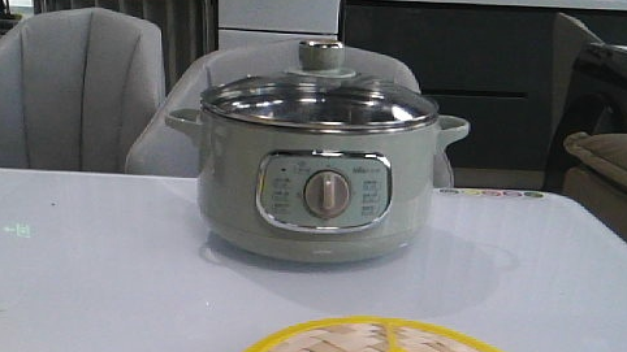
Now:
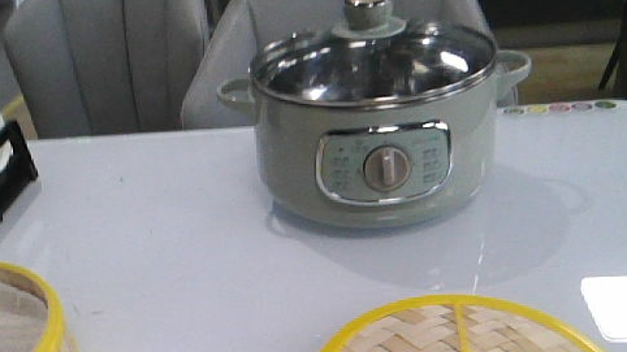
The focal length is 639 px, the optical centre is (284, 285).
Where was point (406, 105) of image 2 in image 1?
[350, 133]
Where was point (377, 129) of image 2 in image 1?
[321, 152]
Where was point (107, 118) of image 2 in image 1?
hidden
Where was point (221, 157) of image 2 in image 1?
[161, 197]
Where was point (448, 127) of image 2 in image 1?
[389, 164]
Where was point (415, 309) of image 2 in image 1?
[345, 325]
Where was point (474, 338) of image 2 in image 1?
[403, 346]
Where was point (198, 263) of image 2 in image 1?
[122, 276]
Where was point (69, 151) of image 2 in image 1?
[3, 177]
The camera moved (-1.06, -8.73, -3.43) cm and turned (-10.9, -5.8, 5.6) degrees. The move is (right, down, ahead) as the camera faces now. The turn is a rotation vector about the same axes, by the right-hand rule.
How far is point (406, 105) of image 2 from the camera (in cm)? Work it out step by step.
Same point in image 1: (350, 133)
Lens distortion: small
Without the rotation = (350, 133) rotated by (10.9, 5.8, -5.6) degrees = (400, -16)
Parallax in y = -16 − 105 = -121 px
Pixels from centre = -16 − 285 = -301 px
Depth = (focal length × move down − pixels from centre × move ahead) ÷ parallax = (639 × (-8.73) − (-301) × (-3.43)) ÷ (-121) = (-5578.47 − 1032.43) ÷ (-121) = -6610.9 ÷ (-121) = 54.6 cm
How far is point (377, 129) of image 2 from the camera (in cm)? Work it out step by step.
Same point in image 1: (321, 152)
Lens distortion: small
Without the rotation = (321, 152) rotated by (10.9, 5.8, -5.6) degrees = (371, 10)
Parallax in y = 10 − 129 = -119 px
Pixels from centre = 10 − 285 = -275 px
Depth = (focal length × move down − pixels from centre × move ahead) ÷ parallax = (639 × (-8.73) − (-275) × (-3.43)) ÷ (-119) = (-5578.47 − 943.25) ÷ (-119) = -6521.72 ÷ (-119) = 54.8 cm
